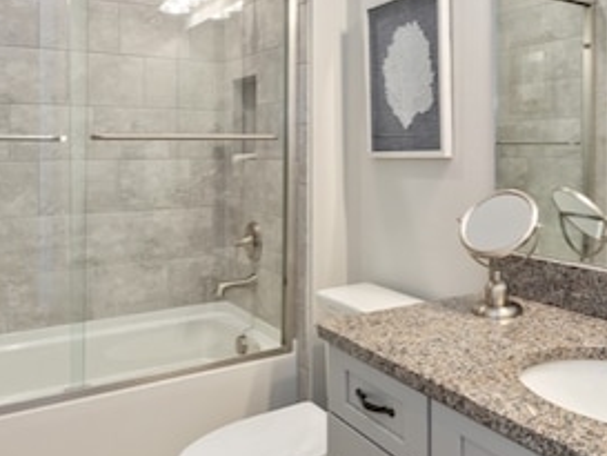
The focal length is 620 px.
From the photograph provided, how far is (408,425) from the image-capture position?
112cm

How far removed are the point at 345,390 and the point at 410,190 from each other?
0.85m

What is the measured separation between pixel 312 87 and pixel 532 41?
1029 mm

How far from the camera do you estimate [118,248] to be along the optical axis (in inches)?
113

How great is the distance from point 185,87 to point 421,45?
4.41 feet

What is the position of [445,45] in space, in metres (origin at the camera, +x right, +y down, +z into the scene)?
(0.42, -0.54, 1.72)

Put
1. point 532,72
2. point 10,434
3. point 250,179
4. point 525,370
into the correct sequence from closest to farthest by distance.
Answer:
point 525,370
point 532,72
point 10,434
point 250,179

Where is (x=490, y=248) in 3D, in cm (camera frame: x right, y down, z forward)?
(46, 5, 146)

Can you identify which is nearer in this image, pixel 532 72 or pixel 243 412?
pixel 532 72

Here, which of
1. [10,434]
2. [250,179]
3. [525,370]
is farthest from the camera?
[250,179]

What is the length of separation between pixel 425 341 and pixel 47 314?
6.35 feet

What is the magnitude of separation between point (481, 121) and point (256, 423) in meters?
1.12

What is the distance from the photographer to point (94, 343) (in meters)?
2.57

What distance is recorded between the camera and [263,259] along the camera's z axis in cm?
266

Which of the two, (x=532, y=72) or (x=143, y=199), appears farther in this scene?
(x=143, y=199)

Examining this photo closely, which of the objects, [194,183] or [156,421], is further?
[194,183]

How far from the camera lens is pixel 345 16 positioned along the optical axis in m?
2.32

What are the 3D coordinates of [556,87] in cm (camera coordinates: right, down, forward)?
(62, -34, 140)

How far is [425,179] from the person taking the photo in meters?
1.92

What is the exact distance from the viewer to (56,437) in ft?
7.16

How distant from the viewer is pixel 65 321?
106 inches

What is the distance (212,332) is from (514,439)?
2.00 m

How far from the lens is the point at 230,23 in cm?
274
